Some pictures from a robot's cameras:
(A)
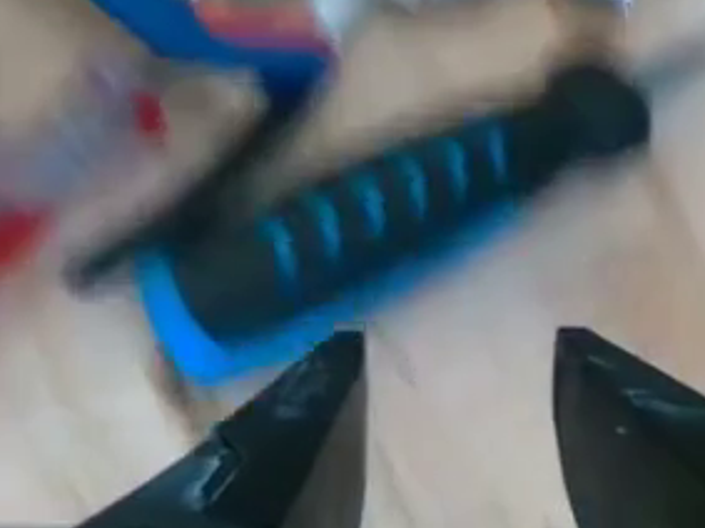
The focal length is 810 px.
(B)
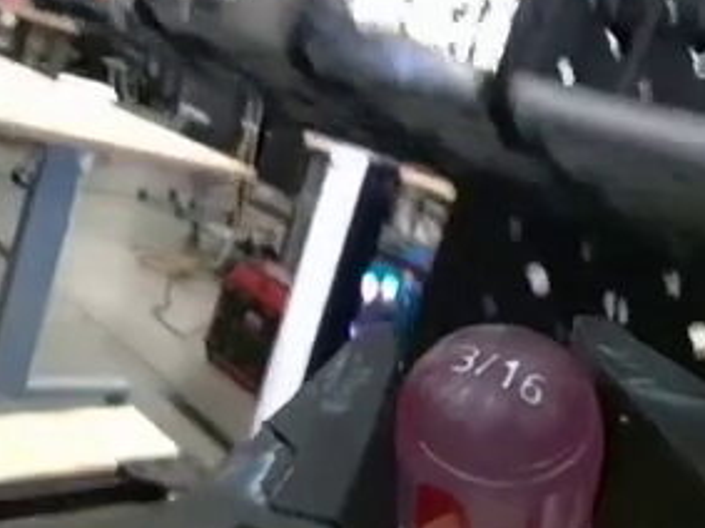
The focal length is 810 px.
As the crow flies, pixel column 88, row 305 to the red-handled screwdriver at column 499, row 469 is 2924 mm.
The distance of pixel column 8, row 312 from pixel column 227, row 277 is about 849 mm.
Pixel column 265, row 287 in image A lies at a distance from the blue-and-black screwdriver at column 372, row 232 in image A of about 24 mm.
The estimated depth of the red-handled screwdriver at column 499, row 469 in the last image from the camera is 83 mm.
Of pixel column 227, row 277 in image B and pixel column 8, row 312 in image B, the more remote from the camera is pixel column 227, row 277 in image B.
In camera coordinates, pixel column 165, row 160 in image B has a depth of 1849 mm.
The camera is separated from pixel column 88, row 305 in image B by 2854 mm.
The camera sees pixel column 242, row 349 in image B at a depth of 2598 mm.
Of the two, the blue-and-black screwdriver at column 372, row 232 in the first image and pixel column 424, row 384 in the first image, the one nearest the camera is the blue-and-black screwdriver at column 372, row 232 in the first image.
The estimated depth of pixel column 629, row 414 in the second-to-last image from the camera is 84 mm.
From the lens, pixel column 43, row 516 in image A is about 181 mm away.
